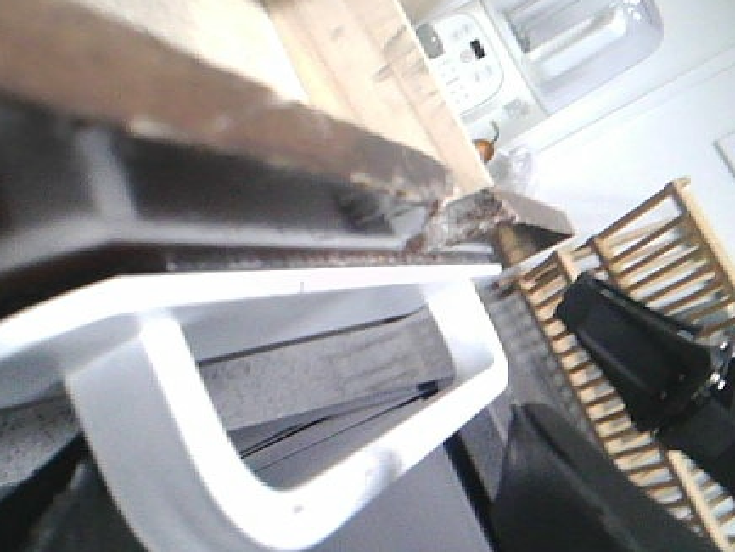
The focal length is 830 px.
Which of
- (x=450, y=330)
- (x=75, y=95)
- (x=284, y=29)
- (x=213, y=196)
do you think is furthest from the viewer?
(x=284, y=29)

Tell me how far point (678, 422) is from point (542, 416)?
11.66 inches

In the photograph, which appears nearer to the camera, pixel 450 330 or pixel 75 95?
pixel 75 95

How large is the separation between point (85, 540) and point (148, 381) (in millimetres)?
17

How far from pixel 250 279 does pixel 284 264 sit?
0.01 meters

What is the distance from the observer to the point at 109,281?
0.290ft

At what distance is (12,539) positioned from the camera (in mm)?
77

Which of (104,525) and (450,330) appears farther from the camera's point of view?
(450,330)

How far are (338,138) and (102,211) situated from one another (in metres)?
0.05

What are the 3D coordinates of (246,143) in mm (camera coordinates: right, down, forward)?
(-14, -15, 95)

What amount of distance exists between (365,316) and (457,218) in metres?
0.03

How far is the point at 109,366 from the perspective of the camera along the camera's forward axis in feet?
0.31

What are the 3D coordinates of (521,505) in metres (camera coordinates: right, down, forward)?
(0.020, 0.029, 0.110)

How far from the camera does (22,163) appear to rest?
0.07 metres

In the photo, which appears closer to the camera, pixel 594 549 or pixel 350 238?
pixel 594 549

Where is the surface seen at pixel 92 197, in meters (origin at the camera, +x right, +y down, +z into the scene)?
(-0.027, -0.008, 0.082)

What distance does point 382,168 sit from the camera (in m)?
0.14

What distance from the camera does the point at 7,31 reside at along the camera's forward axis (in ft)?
0.24

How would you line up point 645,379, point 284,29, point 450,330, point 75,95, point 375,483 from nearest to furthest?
point 75,95
point 375,483
point 450,330
point 284,29
point 645,379

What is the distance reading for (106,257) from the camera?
0.306 feet

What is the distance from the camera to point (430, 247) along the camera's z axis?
18.5 centimetres

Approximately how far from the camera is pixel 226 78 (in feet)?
0.34
